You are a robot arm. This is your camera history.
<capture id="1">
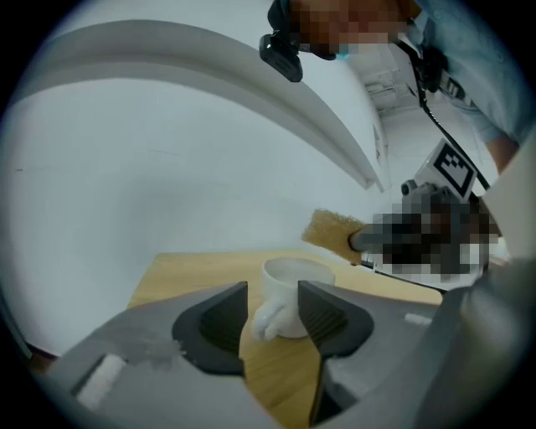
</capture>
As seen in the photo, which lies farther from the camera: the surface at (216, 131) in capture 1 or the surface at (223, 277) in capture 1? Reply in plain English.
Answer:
The surface at (216, 131) in capture 1, I'd say.
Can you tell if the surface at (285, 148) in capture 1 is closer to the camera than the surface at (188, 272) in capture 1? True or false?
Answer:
false
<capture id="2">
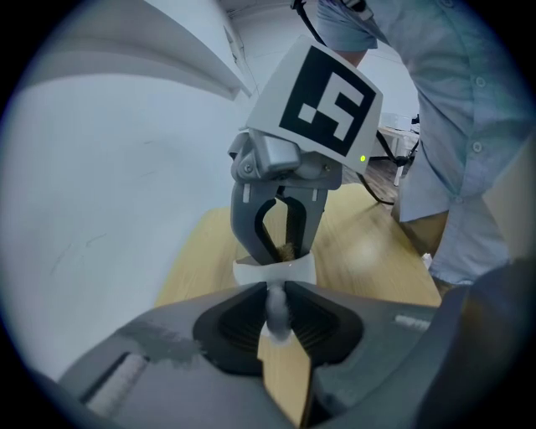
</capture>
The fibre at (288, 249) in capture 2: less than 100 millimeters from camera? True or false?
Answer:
false
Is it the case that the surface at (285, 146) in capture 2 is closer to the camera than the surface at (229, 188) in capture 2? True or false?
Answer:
true
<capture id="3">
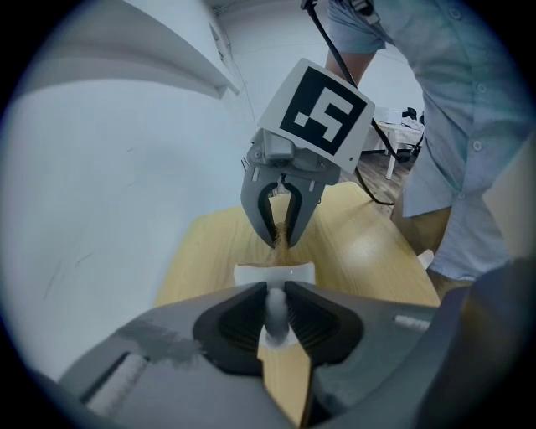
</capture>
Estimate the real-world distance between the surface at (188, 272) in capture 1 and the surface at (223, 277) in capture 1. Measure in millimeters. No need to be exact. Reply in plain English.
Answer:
I'd say 87 millimeters.
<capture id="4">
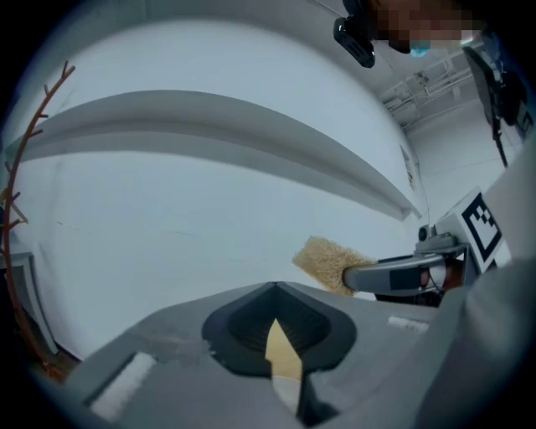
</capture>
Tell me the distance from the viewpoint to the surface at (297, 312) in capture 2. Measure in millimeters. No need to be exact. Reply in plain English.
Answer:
Roughly 64 millimeters from the viewpoint.
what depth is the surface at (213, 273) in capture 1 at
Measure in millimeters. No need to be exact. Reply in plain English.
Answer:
It's 285 millimeters away.
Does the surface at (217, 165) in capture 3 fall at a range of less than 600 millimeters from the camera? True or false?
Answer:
false
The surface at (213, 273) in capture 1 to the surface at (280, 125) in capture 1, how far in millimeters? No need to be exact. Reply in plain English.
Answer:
Around 650 millimeters, point to point.
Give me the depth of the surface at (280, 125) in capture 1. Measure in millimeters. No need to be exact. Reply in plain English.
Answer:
Roughly 519 millimeters from the viewpoint.
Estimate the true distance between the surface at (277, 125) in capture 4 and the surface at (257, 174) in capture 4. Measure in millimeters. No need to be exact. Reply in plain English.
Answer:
Roughly 199 millimeters.
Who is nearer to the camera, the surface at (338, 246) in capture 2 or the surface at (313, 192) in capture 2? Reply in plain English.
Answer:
Going with the surface at (313, 192) in capture 2.
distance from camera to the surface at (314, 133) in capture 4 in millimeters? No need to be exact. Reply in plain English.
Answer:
The surface at (314, 133) in capture 4 sits about 422 millimeters away.
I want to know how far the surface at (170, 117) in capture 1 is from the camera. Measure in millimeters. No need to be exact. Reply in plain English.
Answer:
Roughly 270 millimeters from the viewpoint.
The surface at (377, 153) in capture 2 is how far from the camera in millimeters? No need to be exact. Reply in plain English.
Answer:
It's about 2372 millimeters away.
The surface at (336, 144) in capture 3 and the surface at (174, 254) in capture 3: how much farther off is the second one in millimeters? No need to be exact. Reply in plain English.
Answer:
254 millimeters.
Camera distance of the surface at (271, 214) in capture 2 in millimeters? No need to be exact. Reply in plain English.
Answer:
Around 376 millimeters.
